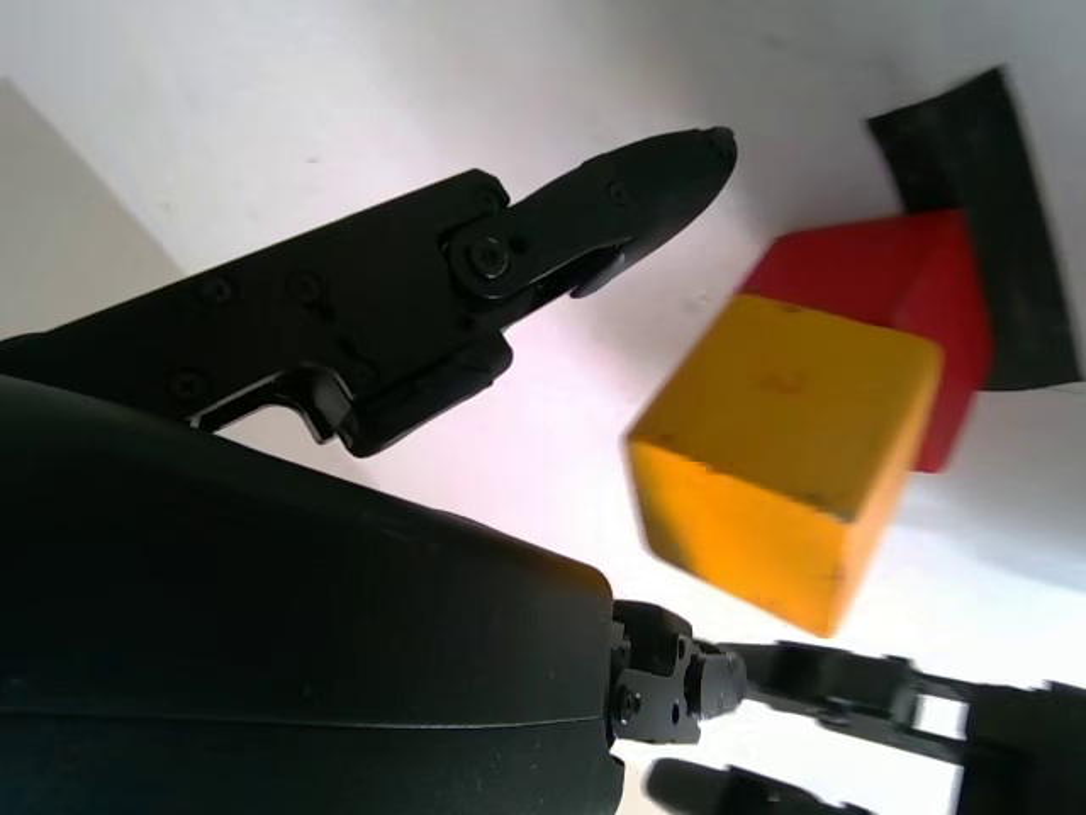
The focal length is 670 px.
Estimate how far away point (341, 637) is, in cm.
6.1
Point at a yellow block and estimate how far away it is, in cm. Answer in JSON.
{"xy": [774, 449], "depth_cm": 12.7}
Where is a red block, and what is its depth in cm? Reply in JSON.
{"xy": [891, 272], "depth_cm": 15.0}
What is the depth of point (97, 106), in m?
0.441
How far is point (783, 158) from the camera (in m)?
0.181
